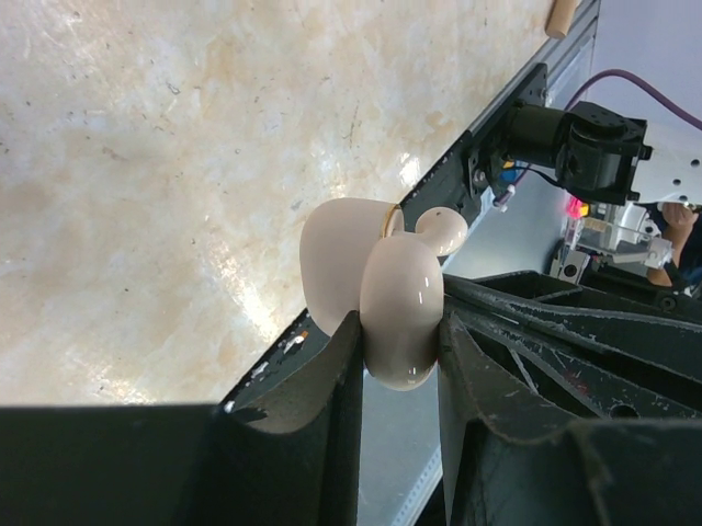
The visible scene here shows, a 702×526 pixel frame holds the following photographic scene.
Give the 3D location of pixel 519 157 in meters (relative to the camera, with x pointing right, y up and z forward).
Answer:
(0.188, 0.118, 0.511)

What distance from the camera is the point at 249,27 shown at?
0.238m

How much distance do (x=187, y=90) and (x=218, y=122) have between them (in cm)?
2.3

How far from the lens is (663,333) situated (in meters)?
0.149

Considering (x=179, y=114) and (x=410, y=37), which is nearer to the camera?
(x=179, y=114)

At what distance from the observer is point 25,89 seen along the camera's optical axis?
0.179m

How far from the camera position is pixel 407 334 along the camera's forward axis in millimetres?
125

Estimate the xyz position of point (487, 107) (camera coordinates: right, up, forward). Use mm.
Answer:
(143, 162, 481)

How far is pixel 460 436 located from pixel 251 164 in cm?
21.5

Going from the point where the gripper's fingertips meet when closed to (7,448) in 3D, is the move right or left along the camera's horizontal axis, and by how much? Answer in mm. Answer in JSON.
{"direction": "left", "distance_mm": 39}

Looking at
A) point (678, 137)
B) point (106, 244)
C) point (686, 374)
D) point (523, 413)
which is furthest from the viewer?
point (678, 137)

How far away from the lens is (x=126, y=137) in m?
0.212

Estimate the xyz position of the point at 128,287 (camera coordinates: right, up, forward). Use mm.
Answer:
(-104, -12, 237)

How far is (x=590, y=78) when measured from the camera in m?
0.728

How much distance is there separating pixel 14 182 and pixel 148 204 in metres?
0.052

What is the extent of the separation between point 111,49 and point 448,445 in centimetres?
19.2

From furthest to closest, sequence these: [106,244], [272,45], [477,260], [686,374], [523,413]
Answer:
[477,260]
[272,45]
[106,244]
[686,374]
[523,413]

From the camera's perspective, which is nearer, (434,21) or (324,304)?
(324,304)

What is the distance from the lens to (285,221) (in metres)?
0.305

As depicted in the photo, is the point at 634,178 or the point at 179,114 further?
the point at 634,178

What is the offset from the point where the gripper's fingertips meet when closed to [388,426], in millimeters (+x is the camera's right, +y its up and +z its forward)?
(27, -167, 389)

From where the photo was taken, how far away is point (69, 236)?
20.8cm

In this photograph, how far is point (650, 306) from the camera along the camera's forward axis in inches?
6.83

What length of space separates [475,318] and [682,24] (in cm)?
69.0

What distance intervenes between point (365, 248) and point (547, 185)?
2.261 feet

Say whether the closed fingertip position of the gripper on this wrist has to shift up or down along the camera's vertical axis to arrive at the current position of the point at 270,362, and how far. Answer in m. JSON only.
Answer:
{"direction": "down", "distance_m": 0.050}

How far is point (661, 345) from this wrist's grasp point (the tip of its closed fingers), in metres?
0.089
